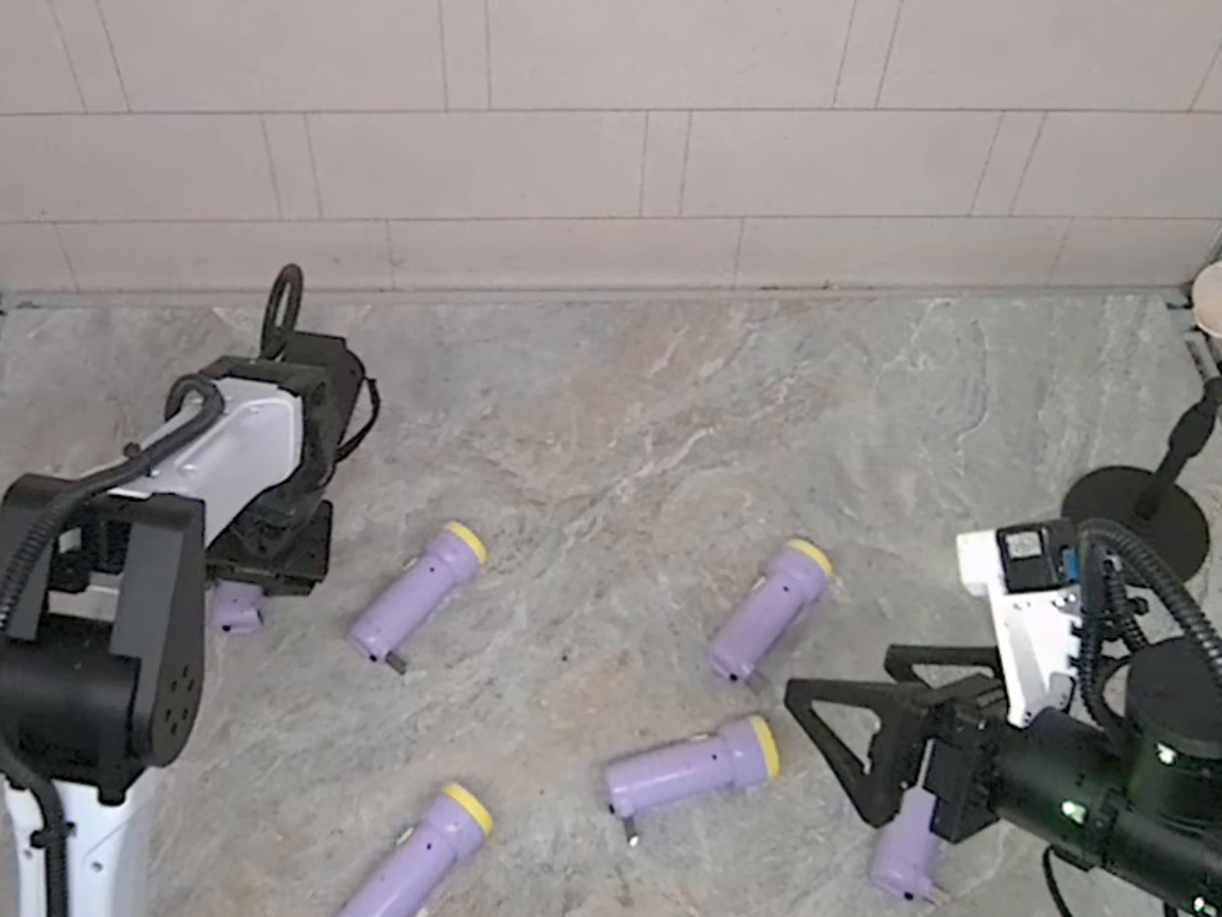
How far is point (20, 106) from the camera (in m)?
1.084
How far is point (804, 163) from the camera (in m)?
1.148
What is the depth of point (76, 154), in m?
1.110
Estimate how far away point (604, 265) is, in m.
1.227
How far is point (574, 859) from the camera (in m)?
0.877
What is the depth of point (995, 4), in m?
1.019
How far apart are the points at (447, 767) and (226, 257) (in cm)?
54.1
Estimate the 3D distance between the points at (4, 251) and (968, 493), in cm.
88.5
